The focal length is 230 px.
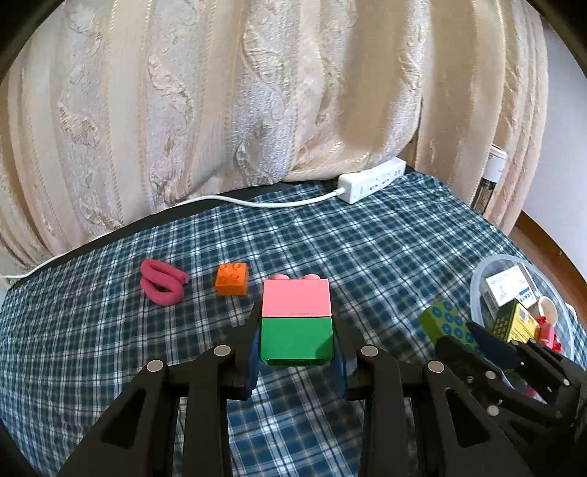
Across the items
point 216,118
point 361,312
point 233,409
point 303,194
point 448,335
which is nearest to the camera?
point 448,335

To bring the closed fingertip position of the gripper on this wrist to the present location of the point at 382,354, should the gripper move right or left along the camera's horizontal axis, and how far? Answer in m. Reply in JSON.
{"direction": "right", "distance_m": 0.034}

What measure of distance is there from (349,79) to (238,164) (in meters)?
0.256

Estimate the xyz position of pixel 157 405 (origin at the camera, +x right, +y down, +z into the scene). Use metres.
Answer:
(-0.041, 0.047, 0.046)

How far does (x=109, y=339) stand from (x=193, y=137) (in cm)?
30.4

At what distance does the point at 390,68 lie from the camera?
0.241 m

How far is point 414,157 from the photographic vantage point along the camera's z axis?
46.8 centimetres

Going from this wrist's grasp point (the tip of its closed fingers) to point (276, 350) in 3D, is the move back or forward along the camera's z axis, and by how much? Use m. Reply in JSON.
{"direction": "back", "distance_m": 0.043}

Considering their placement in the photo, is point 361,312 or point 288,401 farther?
point 361,312

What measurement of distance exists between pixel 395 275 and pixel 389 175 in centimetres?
23.2

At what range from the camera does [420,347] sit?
7.04 inches

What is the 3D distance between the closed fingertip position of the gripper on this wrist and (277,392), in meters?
0.091

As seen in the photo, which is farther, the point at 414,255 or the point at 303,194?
the point at 303,194

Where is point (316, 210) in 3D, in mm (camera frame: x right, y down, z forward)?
(34, -59, 348)

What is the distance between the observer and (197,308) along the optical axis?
0.225m

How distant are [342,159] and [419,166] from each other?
0.268m

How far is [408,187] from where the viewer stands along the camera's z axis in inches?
15.96

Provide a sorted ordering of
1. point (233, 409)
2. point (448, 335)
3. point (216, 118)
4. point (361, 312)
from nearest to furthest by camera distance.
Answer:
point (448, 335) < point (233, 409) < point (361, 312) < point (216, 118)

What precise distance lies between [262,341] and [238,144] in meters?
0.289

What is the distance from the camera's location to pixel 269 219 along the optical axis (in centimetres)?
33.6

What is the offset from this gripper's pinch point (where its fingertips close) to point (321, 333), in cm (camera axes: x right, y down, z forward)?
(1.2, 0.2, -3.8)

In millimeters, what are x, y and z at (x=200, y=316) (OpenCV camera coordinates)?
(-99, 71, 217)

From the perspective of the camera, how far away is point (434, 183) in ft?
1.351

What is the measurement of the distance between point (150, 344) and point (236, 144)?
28.1cm

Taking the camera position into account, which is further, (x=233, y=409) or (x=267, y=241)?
(x=267, y=241)

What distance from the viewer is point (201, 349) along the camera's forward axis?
19.0cm

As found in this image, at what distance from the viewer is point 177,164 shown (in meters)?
0.314
